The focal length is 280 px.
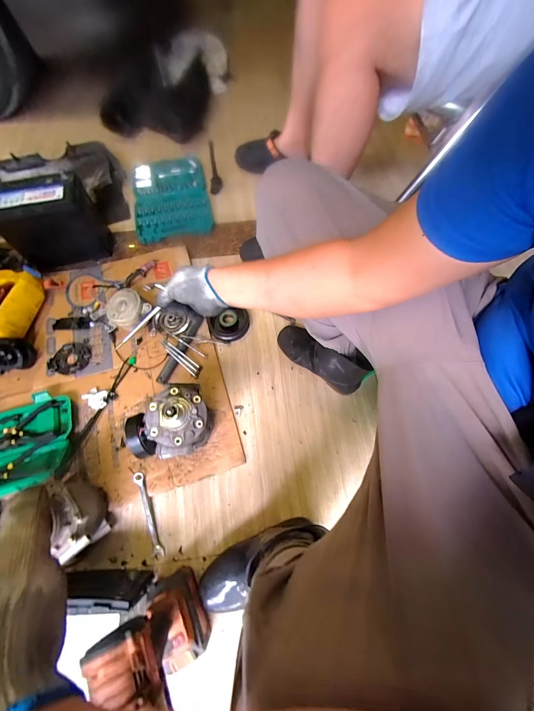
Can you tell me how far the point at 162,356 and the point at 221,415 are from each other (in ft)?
0.749

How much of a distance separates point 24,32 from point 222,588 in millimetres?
1795

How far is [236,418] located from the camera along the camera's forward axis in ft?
2.289

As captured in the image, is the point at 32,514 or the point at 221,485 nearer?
the point at 32,514

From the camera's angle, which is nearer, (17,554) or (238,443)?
(17,554)

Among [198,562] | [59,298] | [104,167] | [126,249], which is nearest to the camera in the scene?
[198,562]

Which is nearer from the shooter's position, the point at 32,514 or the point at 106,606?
the point at 32,514

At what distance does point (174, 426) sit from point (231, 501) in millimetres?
233

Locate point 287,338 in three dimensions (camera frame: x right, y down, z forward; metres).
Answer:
(0.053, -0.044, 0.736)

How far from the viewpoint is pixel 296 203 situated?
0.423 metres

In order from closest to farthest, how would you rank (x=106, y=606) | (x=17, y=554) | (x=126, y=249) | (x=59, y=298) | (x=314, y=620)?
(x=17, y=554) → (x=314, y=620) → (x=106, y=606) → (x=59, y=298) → (x=126, y=249)

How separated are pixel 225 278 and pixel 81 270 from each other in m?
0.681

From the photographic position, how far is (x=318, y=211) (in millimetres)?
420

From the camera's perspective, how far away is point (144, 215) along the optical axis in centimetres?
98.0

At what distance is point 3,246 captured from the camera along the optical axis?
2.986 feet

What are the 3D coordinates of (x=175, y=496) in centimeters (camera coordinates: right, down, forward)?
(-20.3, 31.3, 63.3)

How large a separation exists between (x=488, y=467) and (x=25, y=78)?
1850 millimetres

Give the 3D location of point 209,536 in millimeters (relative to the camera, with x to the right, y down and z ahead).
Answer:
(-121, 383, 602)

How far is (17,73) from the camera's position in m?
1.083

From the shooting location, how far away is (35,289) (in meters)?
0.773

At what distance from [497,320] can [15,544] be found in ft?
1.494

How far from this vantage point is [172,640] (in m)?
0.461

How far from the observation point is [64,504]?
1.672 ft
